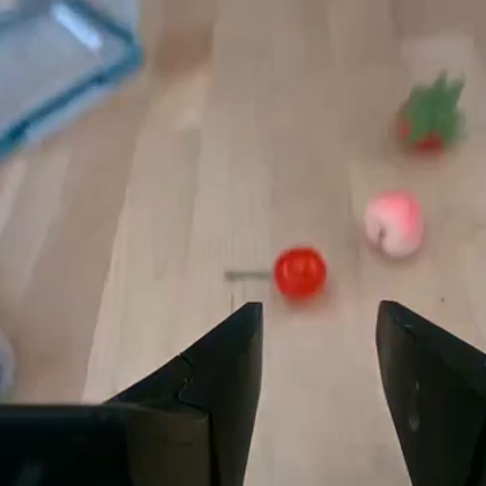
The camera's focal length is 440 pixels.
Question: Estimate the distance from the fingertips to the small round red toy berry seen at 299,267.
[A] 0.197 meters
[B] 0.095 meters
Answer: [B] 0.095 meters

